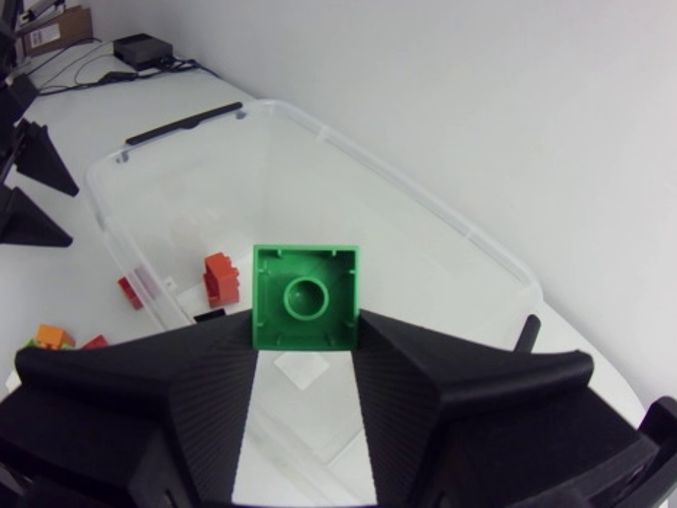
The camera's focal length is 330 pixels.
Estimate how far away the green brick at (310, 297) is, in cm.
10.3
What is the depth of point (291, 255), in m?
0.11
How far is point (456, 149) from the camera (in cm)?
44.1
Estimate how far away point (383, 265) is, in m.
0.27
